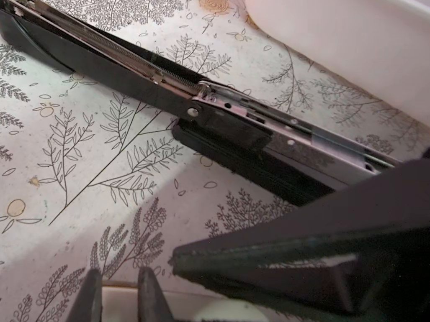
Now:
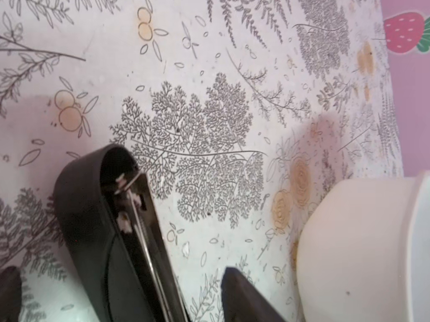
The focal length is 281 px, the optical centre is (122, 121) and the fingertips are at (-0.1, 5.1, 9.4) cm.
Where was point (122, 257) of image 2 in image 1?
[34, 28]
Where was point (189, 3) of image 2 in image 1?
out of view
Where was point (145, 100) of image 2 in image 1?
out of view
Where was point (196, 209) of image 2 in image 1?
[115, 24]
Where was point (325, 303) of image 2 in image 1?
[286, 24]
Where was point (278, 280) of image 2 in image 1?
[240, 39]
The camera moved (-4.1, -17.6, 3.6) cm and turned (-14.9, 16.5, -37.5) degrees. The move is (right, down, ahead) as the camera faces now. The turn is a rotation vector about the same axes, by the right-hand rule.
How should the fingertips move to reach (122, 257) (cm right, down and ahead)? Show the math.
Same point in image 1: (34, 28)
Lens distortion: small
With the camera's turn undone = (34, 28) rotated by (14.9, -16.5, 37.5) degrees = (46, -153)
Disparity in y = -153 - 257 = -410 px
Pixels from centre = -153 - 121 = -274 px
Depth = (focal length × move down - pixels from centre × move ahead) / disparity = (281 × (-17.6) - (-274) × 3.6) / (-410) = (-4945.6 - (-986.4)) / (-410) = -3959.2 / (-410) = 9.7 cm
Right of the camera ≈ 0.0 cm
Down from the camera ≈ 4.4 cm
Offset = (right, down, depth) - fingertips = (0.0, 4.4, 9.7) - (-0.1, 5.1, 9.4) = (0.1, -0.7, 0.3) cm
Between the fingers? maybe
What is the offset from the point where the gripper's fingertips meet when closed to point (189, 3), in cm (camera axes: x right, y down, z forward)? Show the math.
Same point in image 1: out of view, so can't triangulate
Depth by eye ≈ 16.8 cm
Right of the camera ≈ 4.0 cm
Down from the camera ≈ -6.6 cm
Offset = (right, down, depth) - fingertips = (4.0, -6.6, 16.8) - (-0.1, 5.1, 9.4) = (4.1, -11.7, 7.4) cm
Between the fingers? no
